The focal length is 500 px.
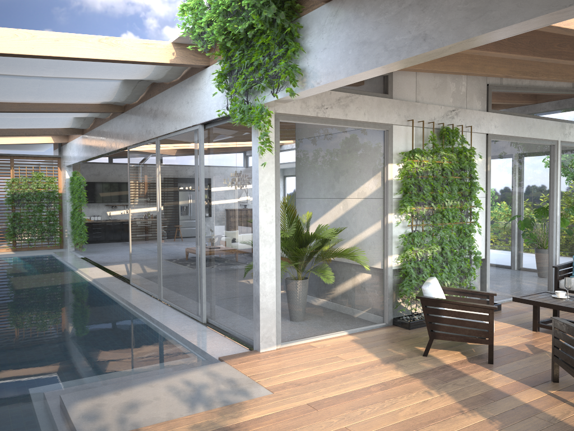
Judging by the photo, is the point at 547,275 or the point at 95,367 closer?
the point at 95,367

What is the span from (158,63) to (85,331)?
3.67 m

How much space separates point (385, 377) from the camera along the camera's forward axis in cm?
473

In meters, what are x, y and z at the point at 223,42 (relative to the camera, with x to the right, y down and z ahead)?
(-0.67, -1.83, 5.27)

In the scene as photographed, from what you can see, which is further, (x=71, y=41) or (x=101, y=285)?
(x=101, y=285)

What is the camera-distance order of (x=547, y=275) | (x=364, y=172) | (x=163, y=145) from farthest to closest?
(x=547, y=275) → (x=163, y=145) → (x=364, y=172)

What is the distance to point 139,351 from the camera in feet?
19.2

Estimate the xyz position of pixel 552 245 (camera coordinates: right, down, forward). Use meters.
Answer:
(4.63, 0.52, 8.65)

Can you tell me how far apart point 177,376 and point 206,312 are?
2186 millimetres

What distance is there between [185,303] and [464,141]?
4662mm

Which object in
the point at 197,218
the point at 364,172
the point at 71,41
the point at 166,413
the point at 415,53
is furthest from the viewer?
the point at 197,218

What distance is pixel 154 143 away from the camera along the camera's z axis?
8.43 meters

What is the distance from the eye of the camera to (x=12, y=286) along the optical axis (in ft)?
33.2

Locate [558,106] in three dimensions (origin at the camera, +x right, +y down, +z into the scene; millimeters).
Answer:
(4726, -1901, 8669)

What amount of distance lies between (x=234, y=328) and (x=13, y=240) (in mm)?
12826

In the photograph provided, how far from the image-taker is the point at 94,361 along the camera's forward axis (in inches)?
216

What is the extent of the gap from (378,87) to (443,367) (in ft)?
11.5

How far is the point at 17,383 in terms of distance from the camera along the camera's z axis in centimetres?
488

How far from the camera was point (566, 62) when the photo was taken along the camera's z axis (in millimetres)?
6290

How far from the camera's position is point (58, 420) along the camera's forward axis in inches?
160

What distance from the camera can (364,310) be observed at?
6.38 meters

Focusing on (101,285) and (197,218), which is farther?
(101,285)

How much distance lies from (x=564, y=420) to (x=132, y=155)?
819 centimetres
